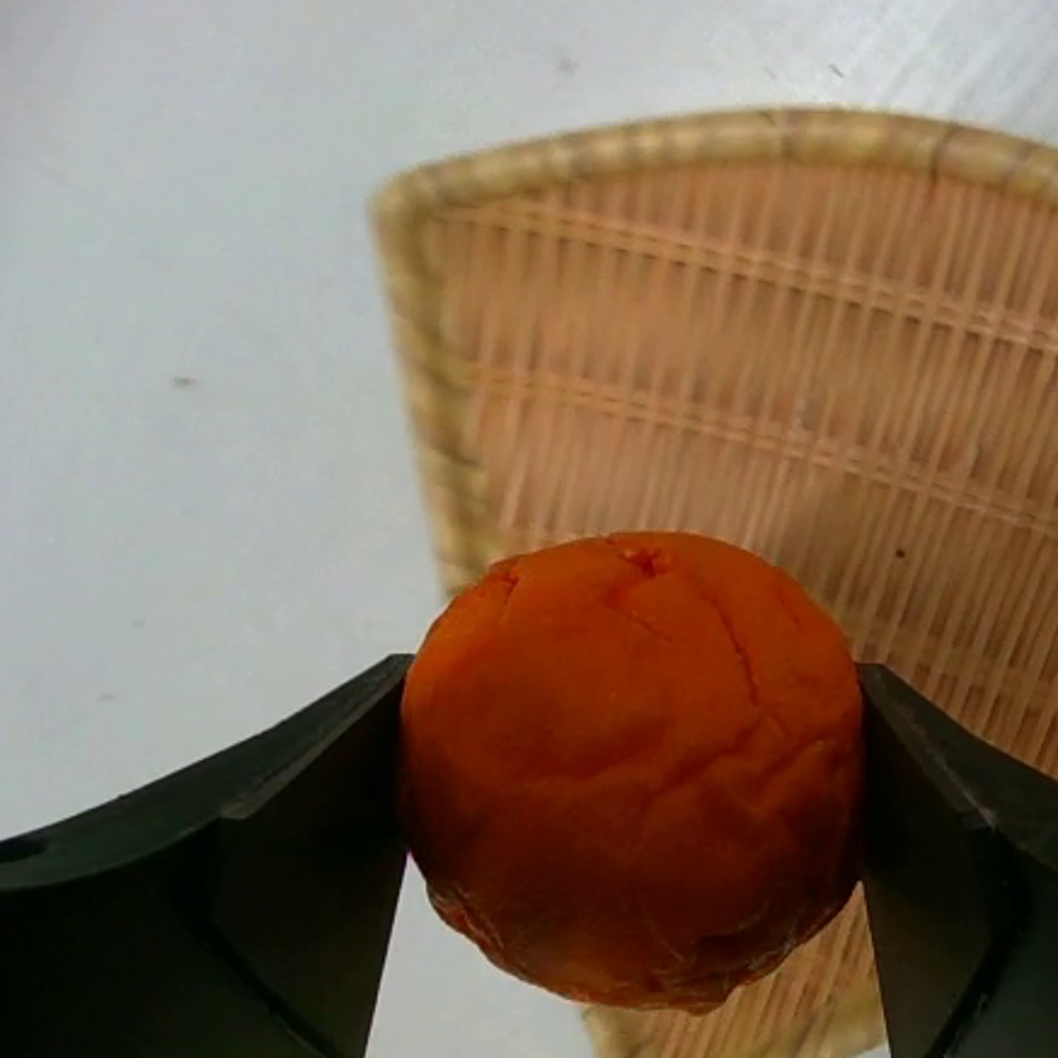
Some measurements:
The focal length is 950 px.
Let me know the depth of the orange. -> 11.0cm.
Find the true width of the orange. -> 5.9cm.
